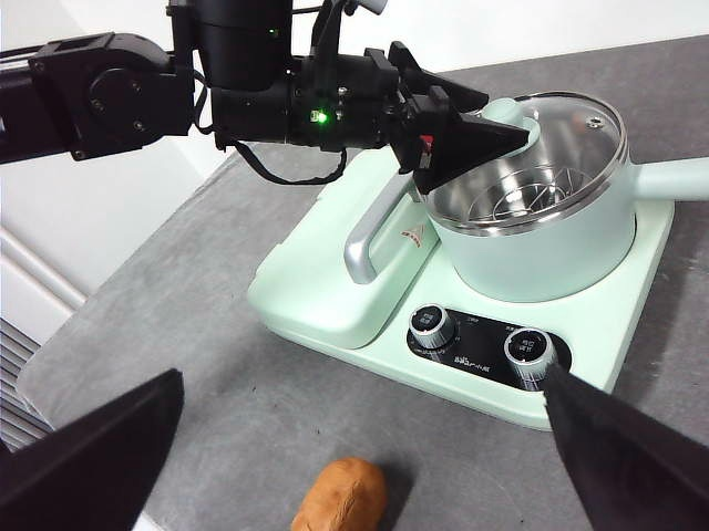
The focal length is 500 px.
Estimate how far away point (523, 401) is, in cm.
35.2
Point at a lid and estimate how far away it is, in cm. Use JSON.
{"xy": [559, 172], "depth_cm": 42.3}
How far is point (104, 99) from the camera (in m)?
0.298
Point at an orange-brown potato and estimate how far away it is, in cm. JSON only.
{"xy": [346, 500], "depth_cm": 36.4}
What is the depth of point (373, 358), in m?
0.436
